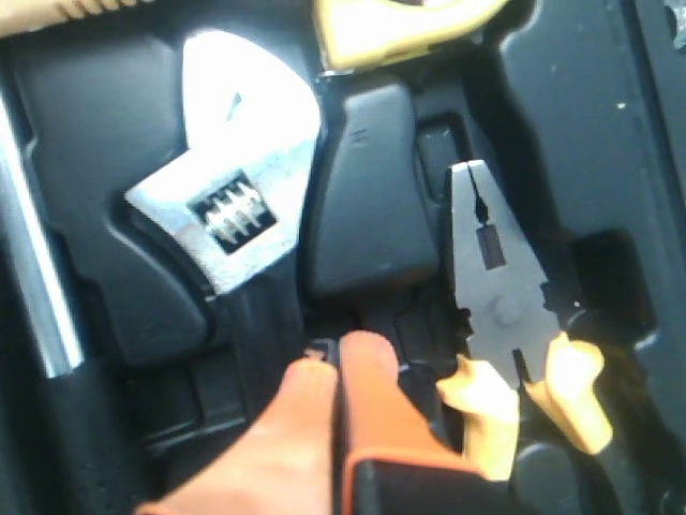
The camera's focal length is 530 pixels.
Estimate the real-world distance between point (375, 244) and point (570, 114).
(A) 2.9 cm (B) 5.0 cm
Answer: B
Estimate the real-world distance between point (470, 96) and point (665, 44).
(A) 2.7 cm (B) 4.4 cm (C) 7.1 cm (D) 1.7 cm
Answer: B
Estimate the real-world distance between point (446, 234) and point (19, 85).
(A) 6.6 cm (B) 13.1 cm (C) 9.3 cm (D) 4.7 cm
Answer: C
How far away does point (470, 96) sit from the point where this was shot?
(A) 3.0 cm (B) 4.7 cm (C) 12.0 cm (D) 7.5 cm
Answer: C
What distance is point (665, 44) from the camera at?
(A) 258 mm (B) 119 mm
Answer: B
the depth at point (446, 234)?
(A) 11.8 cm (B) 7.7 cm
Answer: A
